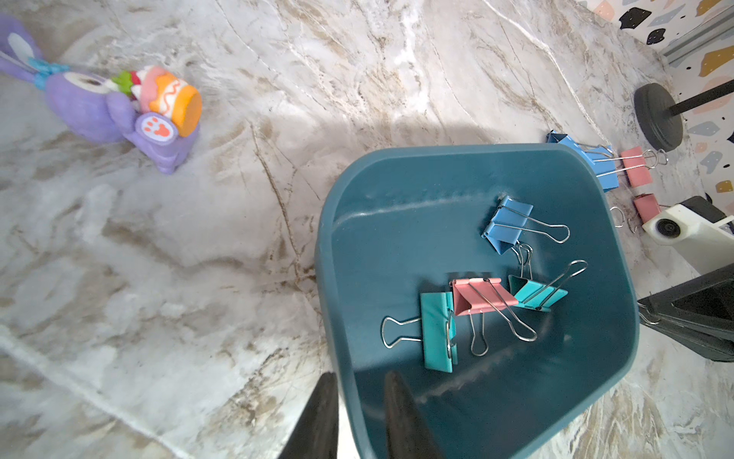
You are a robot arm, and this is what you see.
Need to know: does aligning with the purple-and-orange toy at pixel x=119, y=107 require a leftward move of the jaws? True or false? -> True
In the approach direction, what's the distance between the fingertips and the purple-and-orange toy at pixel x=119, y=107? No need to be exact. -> 0.06 metres
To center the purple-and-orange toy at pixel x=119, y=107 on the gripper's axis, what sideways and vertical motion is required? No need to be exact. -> 0.11 metres to the left / 0.08 metres up
